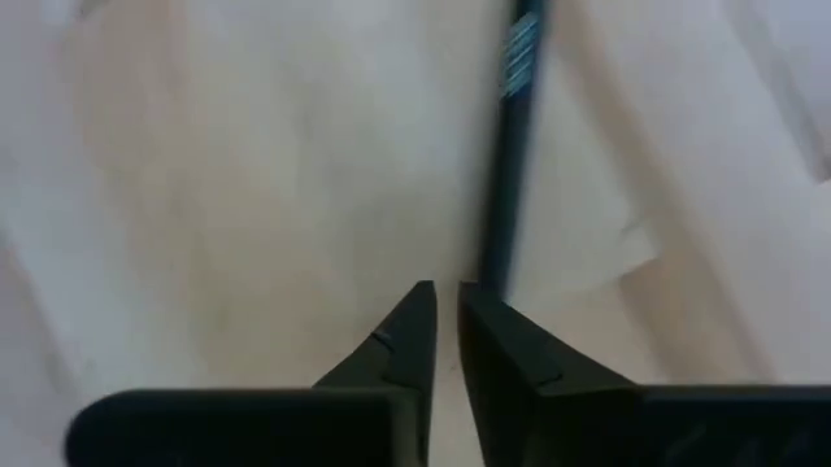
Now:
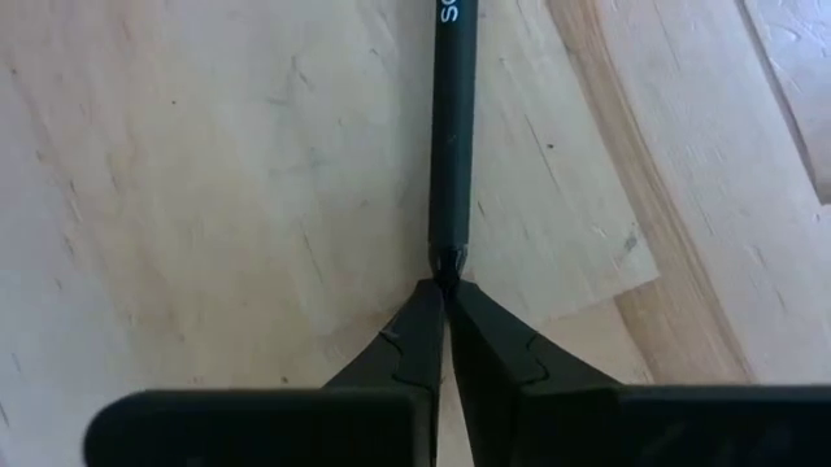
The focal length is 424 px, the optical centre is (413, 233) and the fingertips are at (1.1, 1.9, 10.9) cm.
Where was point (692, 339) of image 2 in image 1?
[695, 314]
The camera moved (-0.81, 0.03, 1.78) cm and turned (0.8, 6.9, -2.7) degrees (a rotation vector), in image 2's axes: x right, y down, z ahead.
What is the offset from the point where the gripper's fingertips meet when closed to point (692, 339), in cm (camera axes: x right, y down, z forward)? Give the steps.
Match in image 1: (695, 314)
Lens distortion: small
Corrected for the turn = (695, 314) rotated by (-0.8, -6.9, 2.7) degrees = (623, 326)
Disparity in x = 623 - 692 = -69 px
Pixels from centre = 623 - 413 = 210 px
Depth = (focal length * move right - pixels from centre * move ahead) / disparity = (424 * (-0.81) - 210 * 1.78) / (-69) = (-343.44 - 373.8) / (-69) = -717.24 / (-69) = 10.4 cm
Right of the camera ~ 7.0 cm
Down from the camera ~ 2.6 cm
From the fingertips = (right, down, depth) - fingertips = (7.0, 2.6, 10.4) - (1.1, 1.9, 10.9) = (5.9, 0.7, -0.5) cm
Would the fingertips close on that exact spot? no
